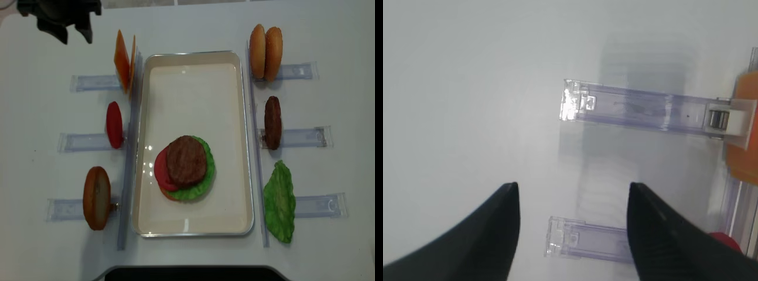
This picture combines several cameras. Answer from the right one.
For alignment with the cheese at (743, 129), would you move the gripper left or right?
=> Right.
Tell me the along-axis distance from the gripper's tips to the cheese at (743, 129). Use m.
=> 0.105 m.
